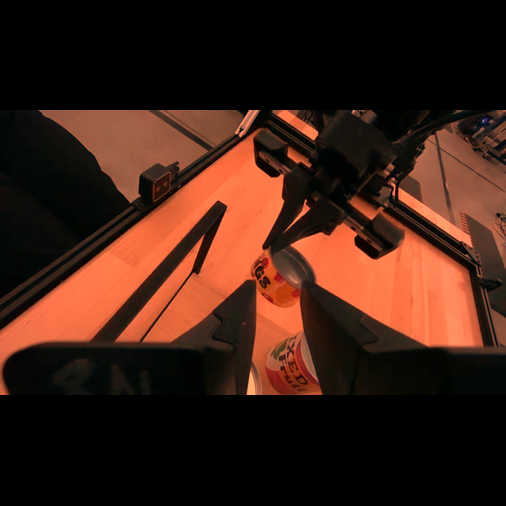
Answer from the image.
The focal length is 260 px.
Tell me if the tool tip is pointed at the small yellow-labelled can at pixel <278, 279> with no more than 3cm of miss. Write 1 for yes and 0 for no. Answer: 0
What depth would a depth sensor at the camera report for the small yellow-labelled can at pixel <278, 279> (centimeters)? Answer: Its depth is about 26.4cm.
